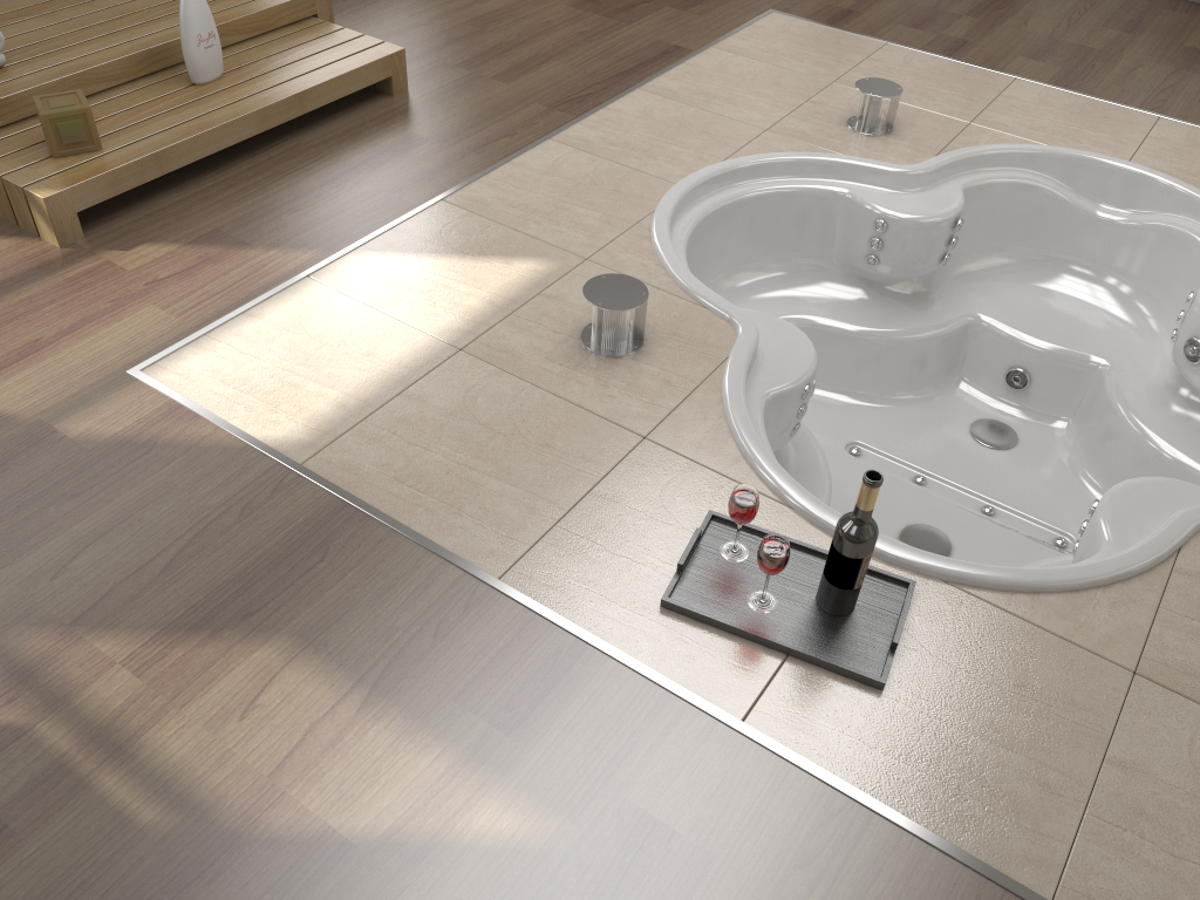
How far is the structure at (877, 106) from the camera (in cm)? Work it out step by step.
Edges: (880, 78), (868, 135)
True size ≈ 18.8 cm
Apparent size = √((880 − 868)² + (135 − 78)²) = 58 px
Focal length ≈ 1040 px
Depth = focal length × true size / apparent size = 1040 × 18.8 / 58 = 337.1 cm
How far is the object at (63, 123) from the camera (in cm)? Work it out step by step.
Edges: (58, 92), (75, 154)
True size ≈ 16.4 cm
Apparent size = √((75 − 58)² + (154 − 92)²) = 64 px
Depth = focal length × true size / apparent size = 1040 × 16.4 / 64 = 266.5 cm
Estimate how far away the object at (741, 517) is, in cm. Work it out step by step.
Edges: (747, 485), (730, 561)
True size ≈ 14.2 cm
Apparent size = √((747 − 730)² + (561 − 485)²) = 78 px
Depth = focal length × true size / apparent size = 1040 × 14.2 / 78 = 189.3 cm
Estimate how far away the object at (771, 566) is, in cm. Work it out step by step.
Edges: (779, 535), (759, 612)
True size ≈ 13.8 cm
Apparent size = √((779 − 759)² + (612 − 535)²) = 80 px
Depth = focal length × true size / apparent size = 1040 × 13.8 / 80 = 179.4 cm
